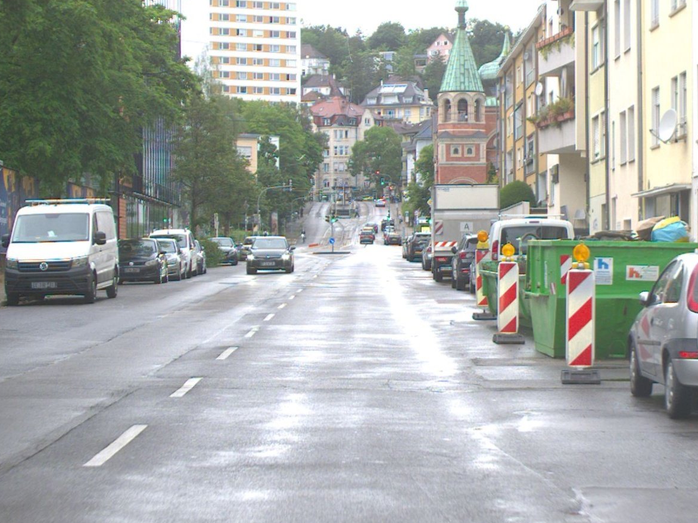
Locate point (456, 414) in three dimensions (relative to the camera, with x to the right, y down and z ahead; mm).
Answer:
(921, 1300, 17441)

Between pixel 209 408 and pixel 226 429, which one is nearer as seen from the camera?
pixel 226 429

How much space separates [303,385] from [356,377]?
3.16 feet

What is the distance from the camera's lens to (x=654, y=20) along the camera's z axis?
180 feet

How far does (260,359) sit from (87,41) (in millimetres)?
42659

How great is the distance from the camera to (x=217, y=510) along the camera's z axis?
11.5 m

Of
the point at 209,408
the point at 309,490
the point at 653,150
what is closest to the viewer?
the point at 309,490

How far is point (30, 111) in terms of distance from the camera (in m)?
63.1

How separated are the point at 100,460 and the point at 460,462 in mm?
2432

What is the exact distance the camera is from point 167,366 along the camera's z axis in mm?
22483

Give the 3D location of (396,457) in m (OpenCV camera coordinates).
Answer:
(0.32, 1.33, 13.93)

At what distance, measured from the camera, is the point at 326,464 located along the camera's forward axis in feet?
44.0

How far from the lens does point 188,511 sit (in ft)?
37.2

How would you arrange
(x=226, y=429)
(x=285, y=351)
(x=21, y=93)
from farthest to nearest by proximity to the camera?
(x=21, y=93) > (x=285, y=351) > (x=226, y=429)

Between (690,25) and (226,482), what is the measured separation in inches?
1531

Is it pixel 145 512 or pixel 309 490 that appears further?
pixel 309 490

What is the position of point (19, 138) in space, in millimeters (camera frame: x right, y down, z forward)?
(-10138, -3771, 63039)

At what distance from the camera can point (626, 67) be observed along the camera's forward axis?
6045cm

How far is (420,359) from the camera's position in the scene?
2406 cm

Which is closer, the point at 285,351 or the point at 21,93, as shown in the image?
the point at 285,351

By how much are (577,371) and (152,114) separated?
45703 millimetres

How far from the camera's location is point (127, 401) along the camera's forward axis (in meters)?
18.1

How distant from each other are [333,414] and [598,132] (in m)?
54.8
